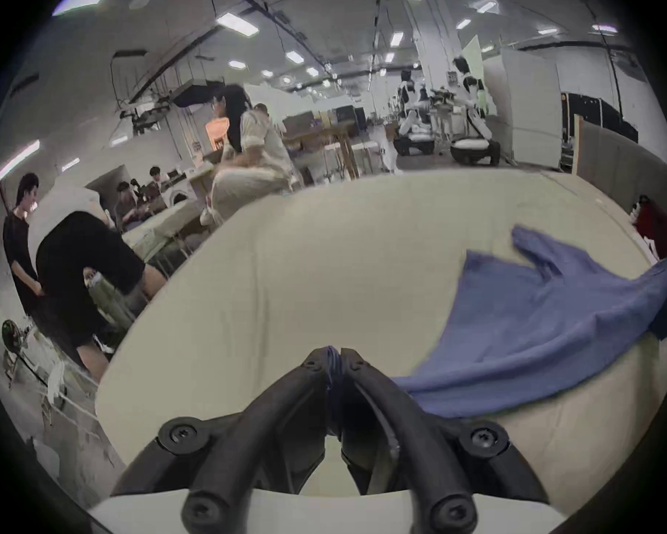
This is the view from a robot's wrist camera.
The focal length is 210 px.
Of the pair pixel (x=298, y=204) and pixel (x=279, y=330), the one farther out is pixel (x=298, y=204).
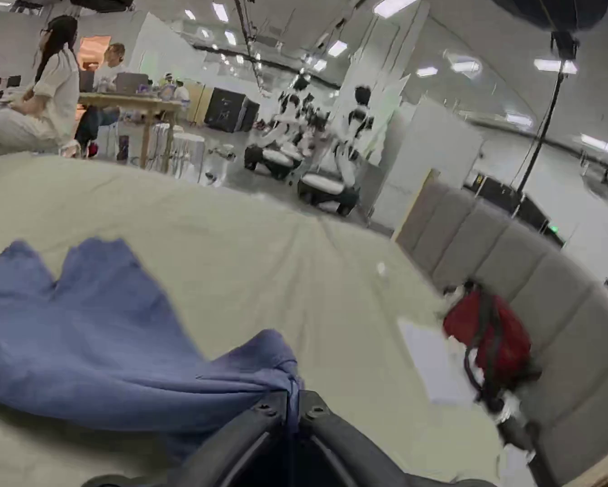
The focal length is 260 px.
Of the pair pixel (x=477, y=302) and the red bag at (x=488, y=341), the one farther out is pixel (x=477, y=302).
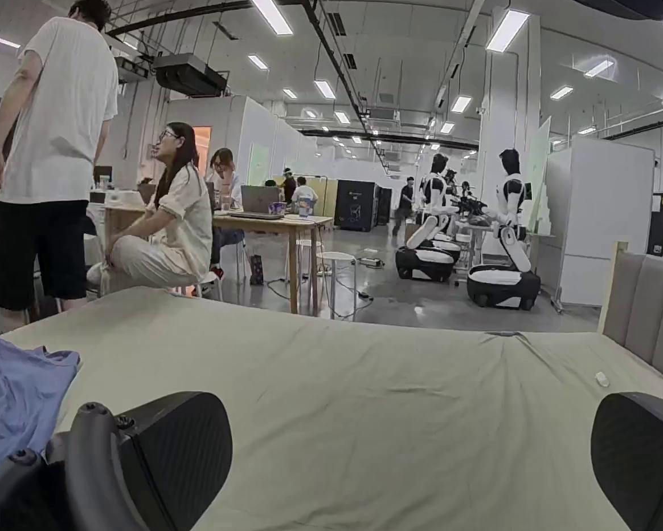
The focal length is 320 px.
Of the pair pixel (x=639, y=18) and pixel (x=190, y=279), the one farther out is pixel (x=190, y=279).
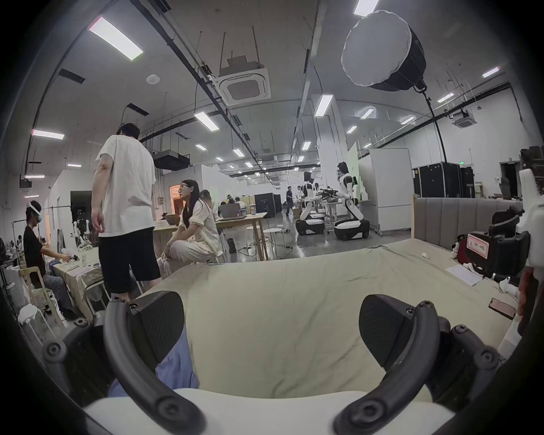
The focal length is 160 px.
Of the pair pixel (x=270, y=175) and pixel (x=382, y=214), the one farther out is pixel (x=270, y=175).
